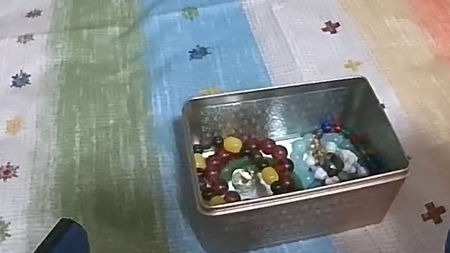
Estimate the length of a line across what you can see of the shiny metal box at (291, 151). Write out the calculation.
Actual size ≈ 11.0 cm
Opposite edges: (283, 87), (303, 237)
Size in pixels = √((303 − 283)² + (237 − 87)²) = 151 px
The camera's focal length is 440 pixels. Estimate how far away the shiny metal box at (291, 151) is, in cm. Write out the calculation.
Distance from the camera = focal length × actual size ÷ size in pixels = 440 × 11.0 ÷ 151 = 32.1 cm
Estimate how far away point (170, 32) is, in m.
0.455
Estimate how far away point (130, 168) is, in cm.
34.0
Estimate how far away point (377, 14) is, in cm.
48.9
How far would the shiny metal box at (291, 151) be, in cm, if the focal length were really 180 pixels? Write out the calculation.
Distance from the camera = focal length × actual size ÷ size in pixels = 180 × 11.0 ÷ 151 = 13.1 cm
